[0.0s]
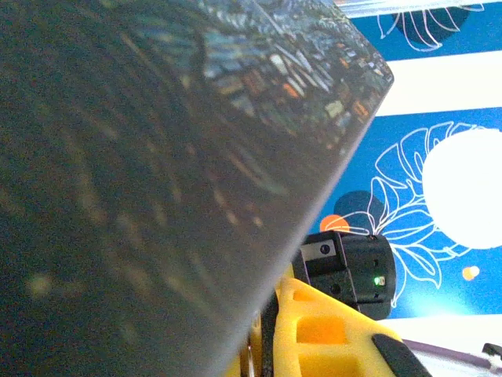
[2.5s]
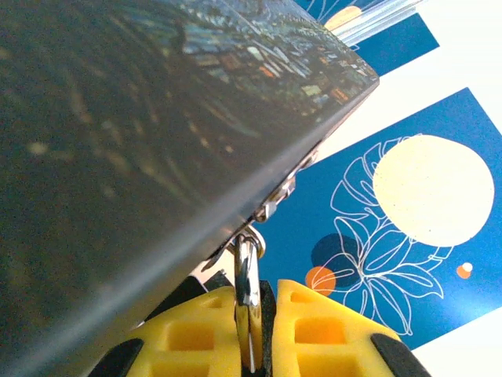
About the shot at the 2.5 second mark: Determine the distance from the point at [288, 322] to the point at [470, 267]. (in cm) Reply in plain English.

The straight-line distance between the point at [288, 322] and the point at [470, 267] is 71.6cm.

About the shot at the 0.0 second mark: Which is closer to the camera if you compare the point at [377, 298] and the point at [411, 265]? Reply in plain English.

Of the point at [377, 298] and the point at [411, 265], the one in front from the camera's view is the point at [377, 298].

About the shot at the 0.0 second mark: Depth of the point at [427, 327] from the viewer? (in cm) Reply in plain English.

Measured from the camera, the point at [427, 327] is 62.2cm away.

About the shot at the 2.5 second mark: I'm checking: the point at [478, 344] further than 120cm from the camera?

no

